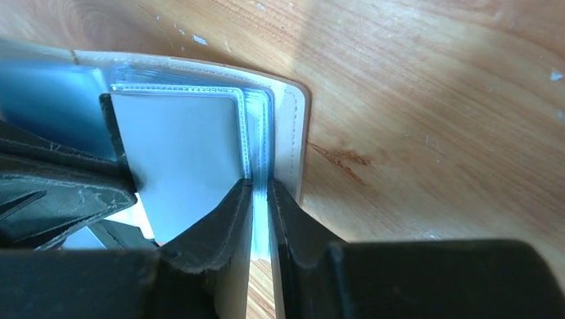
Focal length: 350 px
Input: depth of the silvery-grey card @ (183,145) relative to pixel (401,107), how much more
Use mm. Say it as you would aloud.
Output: Forty-five millimetres
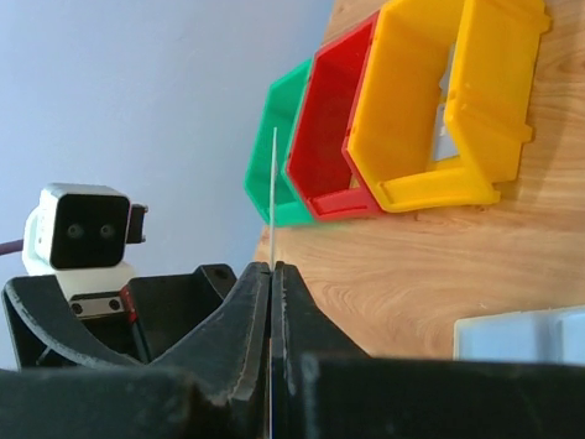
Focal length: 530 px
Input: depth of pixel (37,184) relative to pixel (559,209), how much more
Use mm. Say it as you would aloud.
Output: Three hundred fifty millimetres
